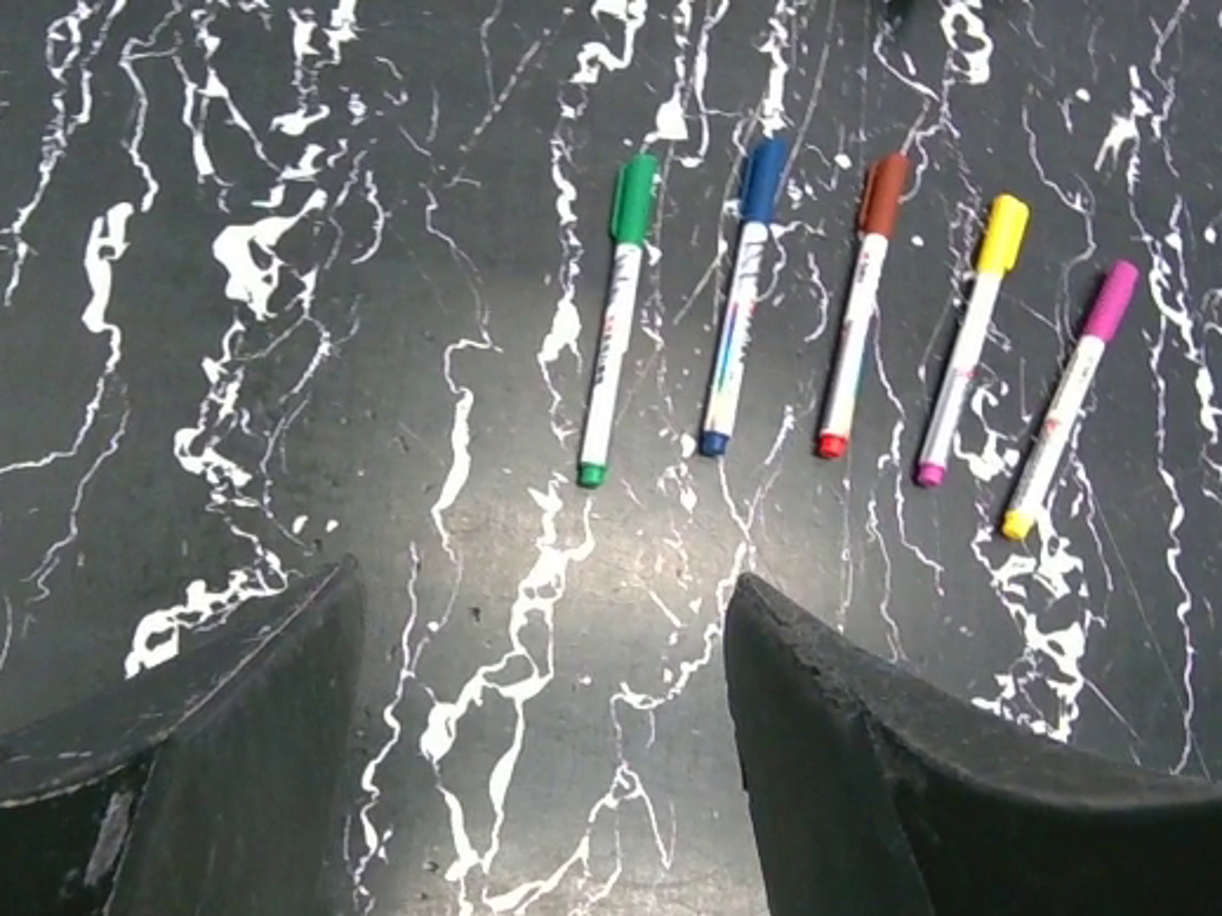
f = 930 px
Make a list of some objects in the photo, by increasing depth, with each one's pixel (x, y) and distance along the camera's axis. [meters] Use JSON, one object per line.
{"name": "green marker", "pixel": [636, 182], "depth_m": 0.381}
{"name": "blue marker", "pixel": [766, 163], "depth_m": 0.394}
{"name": "brown marker", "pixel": [886, 182], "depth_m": 0.402}
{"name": "yellow marker", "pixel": [999, 253], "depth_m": 0.403}
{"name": "magenta marker", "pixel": [1117, 290], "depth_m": 0.410}
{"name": "pink plastic object", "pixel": [1119, 286], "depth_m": 0.410}

